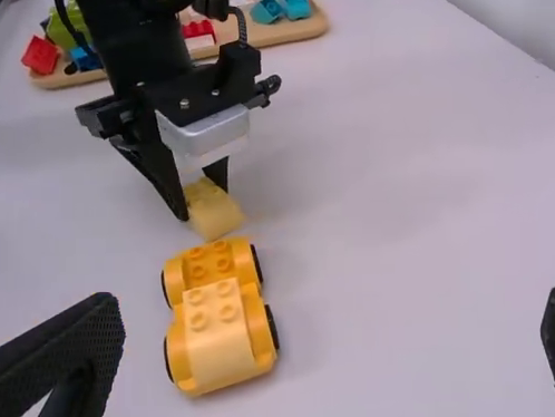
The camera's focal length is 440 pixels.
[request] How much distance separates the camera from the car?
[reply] 23.1 cm
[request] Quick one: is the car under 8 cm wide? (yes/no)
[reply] yes
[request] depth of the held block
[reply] 32.7 cm
